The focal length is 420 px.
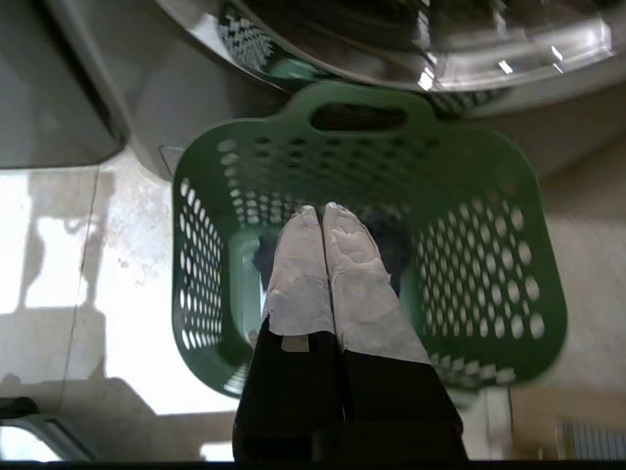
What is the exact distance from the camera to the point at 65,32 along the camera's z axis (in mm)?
401

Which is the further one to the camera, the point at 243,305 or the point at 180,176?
the point at 243,305

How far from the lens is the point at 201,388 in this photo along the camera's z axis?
2.058 feet

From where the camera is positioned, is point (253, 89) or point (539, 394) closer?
point (253, 89)

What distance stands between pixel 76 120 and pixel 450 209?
0.526 meters

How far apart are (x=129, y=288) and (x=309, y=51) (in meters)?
0.470

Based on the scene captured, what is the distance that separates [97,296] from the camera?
25.27 inches

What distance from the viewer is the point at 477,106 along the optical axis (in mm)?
445

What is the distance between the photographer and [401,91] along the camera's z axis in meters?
0.402

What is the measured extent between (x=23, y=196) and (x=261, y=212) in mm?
398

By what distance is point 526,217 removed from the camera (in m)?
0.484

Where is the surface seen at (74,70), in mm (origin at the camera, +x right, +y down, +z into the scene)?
(-289, -199, 497)

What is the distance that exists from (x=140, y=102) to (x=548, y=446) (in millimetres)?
833

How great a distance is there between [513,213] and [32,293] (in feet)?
2.240

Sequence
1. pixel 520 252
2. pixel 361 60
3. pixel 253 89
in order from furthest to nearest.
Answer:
pixel 520 252 → pixel 253 89 → pixel 361 60

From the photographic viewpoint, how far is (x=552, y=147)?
57.7 cm

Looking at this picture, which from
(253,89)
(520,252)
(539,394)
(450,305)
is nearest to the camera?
(253,89)

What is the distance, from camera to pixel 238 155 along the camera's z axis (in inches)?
18.76

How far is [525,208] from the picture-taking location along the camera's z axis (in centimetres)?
48.5

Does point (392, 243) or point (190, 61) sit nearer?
point (190, 61)

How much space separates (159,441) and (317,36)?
1.866 ft

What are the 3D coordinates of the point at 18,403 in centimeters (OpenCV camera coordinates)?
(-38.6, 22.1, 53.0)

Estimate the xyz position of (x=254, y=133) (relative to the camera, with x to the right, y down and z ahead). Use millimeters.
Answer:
(-62, -107, 446)
